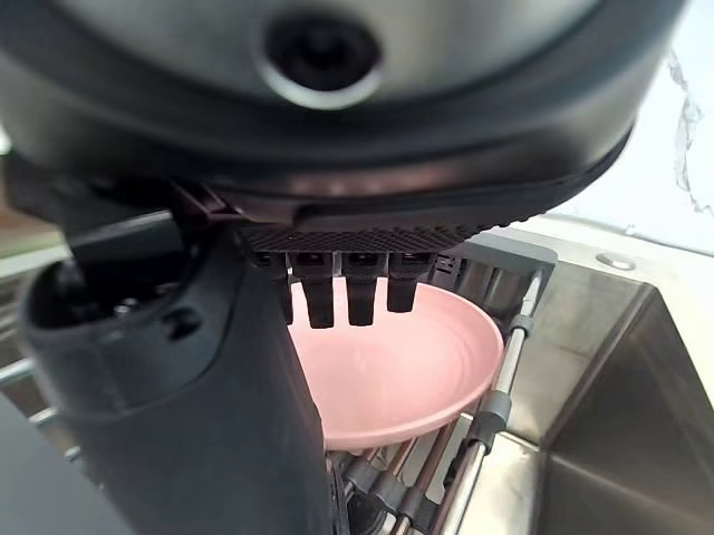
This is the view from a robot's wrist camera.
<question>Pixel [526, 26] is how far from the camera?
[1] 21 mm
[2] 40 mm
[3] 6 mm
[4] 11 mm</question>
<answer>[2]</answer>
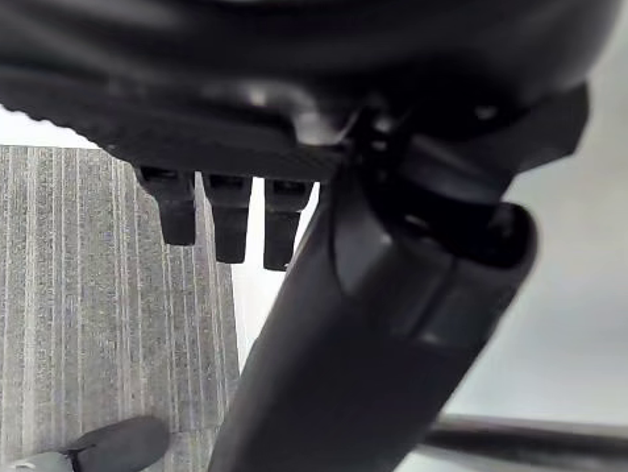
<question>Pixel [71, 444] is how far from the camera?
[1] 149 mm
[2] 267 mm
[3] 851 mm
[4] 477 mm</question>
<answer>[4]</answer>
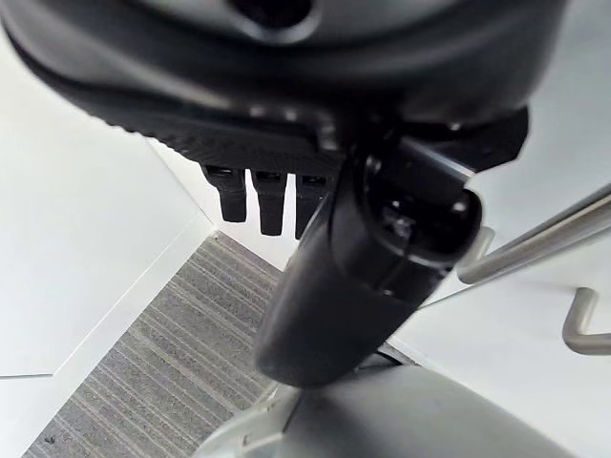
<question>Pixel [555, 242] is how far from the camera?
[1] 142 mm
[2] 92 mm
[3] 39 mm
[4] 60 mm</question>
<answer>[1]</answer>
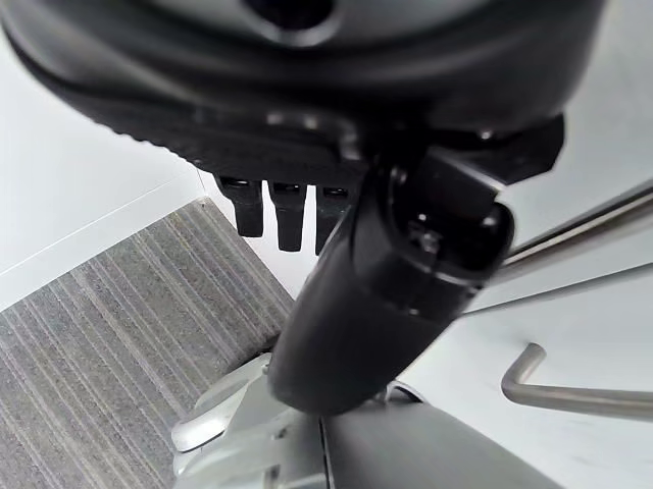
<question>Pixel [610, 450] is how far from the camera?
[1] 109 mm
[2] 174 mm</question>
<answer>[2]</answer>
